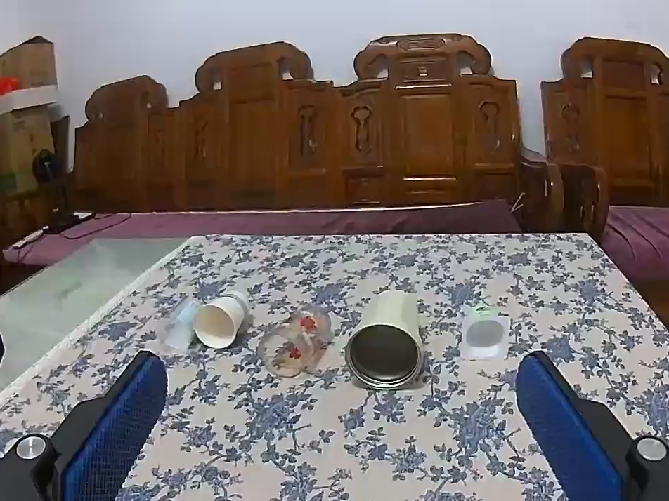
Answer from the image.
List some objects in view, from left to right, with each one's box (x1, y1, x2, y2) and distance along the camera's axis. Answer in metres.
- purple seat cushion: [4, 199, 521, 266], 1.387 m
- white paper cup: [193, 290, 249, 349], 0.604 m
- clear glass cup: [257, 305, 332, 378], 0.518 m
- white paper cup: [344, 290, 424, 389], 0.503 m
- white plastic cup: [460, 306, 510, 359], 0.526 m

